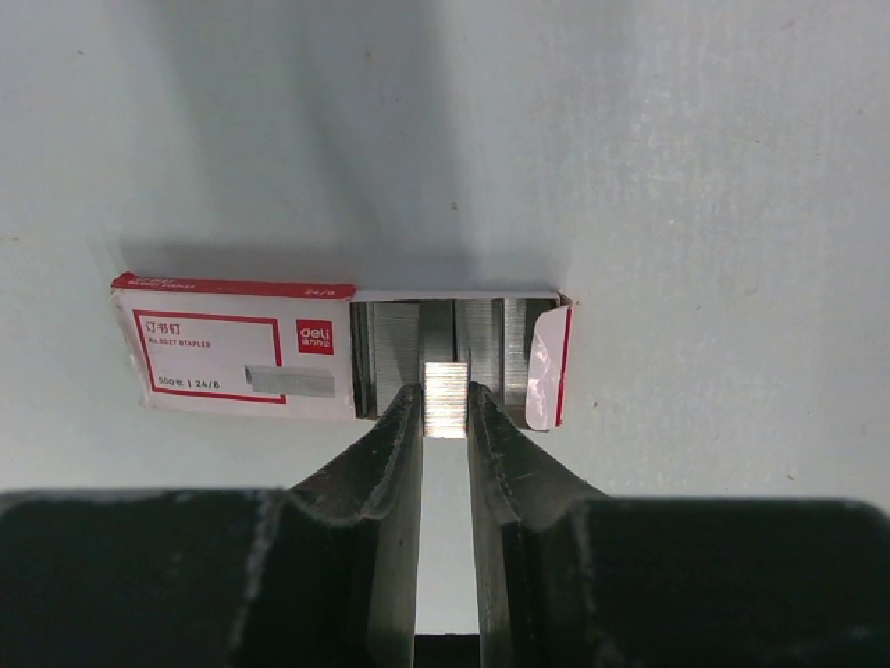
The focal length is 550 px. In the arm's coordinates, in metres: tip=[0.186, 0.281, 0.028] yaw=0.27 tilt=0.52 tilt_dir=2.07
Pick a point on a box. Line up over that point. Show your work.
Box: at (308, 351)
Spot straight below the gripper: (446, 399)
Offset right in the picture ≈ -0.039 m
Offset up in the picture ≈ 0.012 m
Picture right, in the arm's axes = (cos(yaw), sin(yaw)) = (cos(0.27), sin(0.27)) = (0.964, 0.267)
Picture up, in the arm's axes = (-sin(yaw), cos(yaw)) = (-0.267, 0.964)
Move = offset right × picture right + offset up × picture up = -0.039 × (0.964, 0.267) + 0.012 × (-0.267, 0.964) = (-0.041, 0.001) m
Target = tip + move = (0.186, 0.281) + (-0.041, 0.001) = (0.145, 0.282) m
Distance to move = √((-0.041)² + 0.001²) = 0.041 m
Lined up before the move (within 0.02 m)? 0.041 ≥ 0.02, so no
